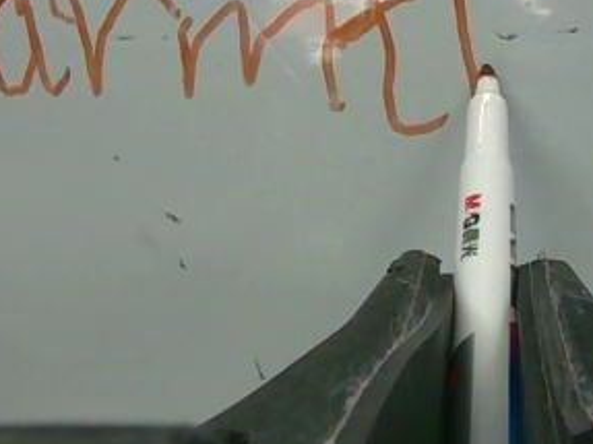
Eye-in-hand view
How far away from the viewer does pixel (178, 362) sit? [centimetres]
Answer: 27.4 centimetres.
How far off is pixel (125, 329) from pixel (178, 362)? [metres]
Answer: 0.018 metres.
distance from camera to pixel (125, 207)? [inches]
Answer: 9.7 inches.
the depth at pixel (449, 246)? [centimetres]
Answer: 21.6 centimetres.
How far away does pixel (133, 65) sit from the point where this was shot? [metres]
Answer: 0.225 metres.
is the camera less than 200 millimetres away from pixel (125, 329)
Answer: No.
